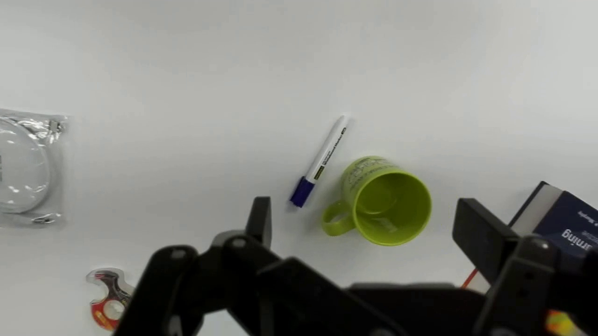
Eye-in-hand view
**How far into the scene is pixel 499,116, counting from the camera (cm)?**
44.9

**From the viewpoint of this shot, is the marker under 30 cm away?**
No

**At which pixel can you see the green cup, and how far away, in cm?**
392,210, 44.7 cm

